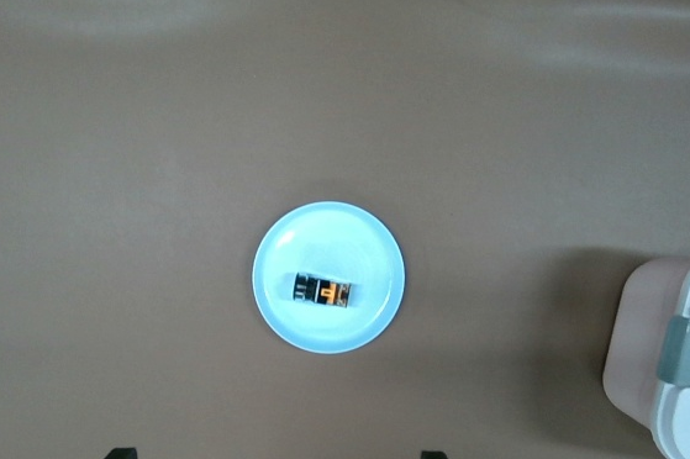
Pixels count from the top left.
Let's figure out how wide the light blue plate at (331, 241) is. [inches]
Roughly 7.3in.

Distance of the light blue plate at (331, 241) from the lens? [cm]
59.7cm or so.

